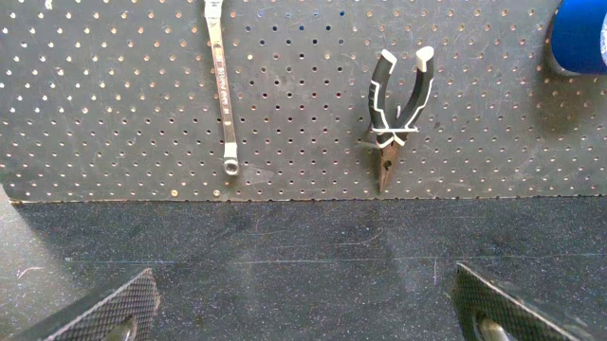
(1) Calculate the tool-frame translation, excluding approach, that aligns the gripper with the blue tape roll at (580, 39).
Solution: 24.0 centimeters to the right; 5.8 centimeters up
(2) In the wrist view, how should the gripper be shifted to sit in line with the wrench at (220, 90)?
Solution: 9.3 centimeters to the left; 0.9 centimeters up
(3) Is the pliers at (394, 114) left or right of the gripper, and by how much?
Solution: 8.9 centimeters to the right
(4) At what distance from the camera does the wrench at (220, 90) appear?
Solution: About 31.1 centimeters
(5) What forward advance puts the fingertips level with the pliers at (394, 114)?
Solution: About 26.2 centimeters
